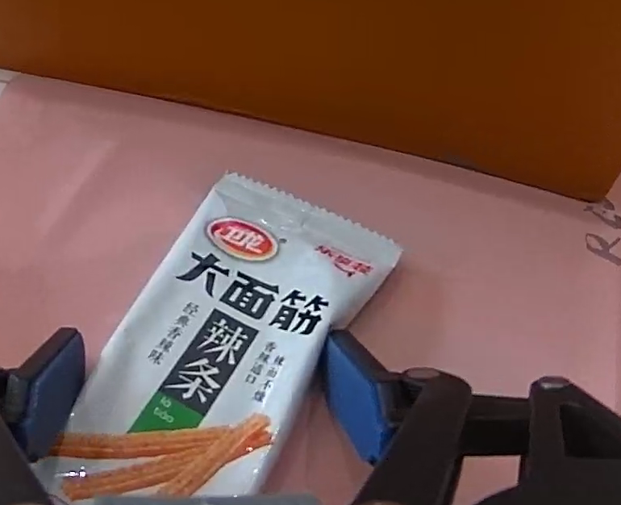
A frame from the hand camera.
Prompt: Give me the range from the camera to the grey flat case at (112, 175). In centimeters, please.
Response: no grey flat case visible

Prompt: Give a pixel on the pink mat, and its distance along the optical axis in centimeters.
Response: (22, 223), 18.1cm

